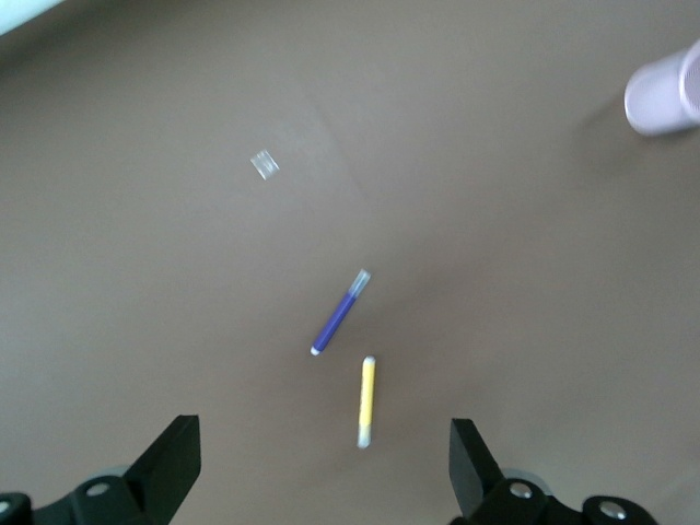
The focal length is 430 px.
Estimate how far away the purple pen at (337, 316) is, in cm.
59.3
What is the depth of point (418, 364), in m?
0.599
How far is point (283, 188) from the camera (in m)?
0.553
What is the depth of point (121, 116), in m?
0.528
